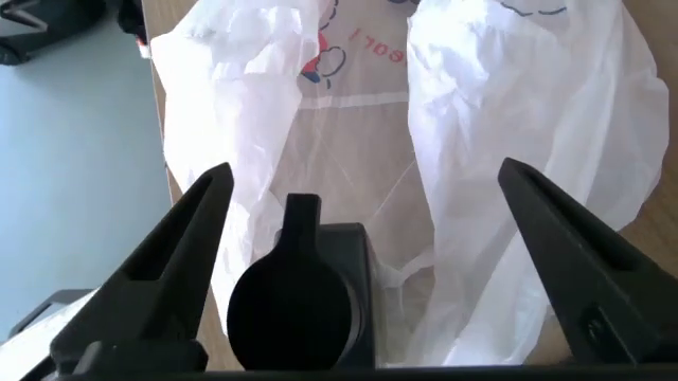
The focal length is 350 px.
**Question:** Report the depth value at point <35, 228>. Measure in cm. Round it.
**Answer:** Around 115 cm.

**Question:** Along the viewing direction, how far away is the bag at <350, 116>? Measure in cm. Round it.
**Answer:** Depth: 24 cm.

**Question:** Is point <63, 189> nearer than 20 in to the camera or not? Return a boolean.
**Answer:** false

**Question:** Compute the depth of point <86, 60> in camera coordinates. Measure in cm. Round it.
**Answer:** The camera is 138 cm from point <86, 60>.

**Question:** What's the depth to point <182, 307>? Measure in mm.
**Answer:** Approximately 81 mm.

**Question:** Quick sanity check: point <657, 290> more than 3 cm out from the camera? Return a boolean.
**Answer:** true

